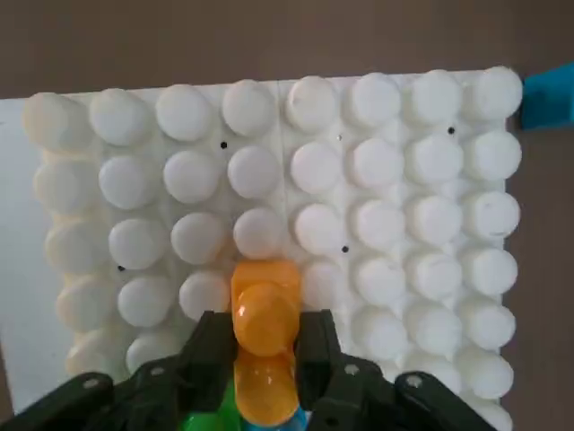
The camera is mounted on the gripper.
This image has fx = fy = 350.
> How far would I have to move to get from the spot at <549, 51> to the white baseplate @ <408, 233> in a straight line?
roughly 146mm
> Depth of the white baseplate @ <408, 233> from the viewer?
The depth is 190mm.
> Tell me the distance between the camera and the orange block @ <265, 346>.
Depth: 126mm.
> I'm checking: the spot at <27, 48> further than 110mm from the camera? (Y/N)
Y
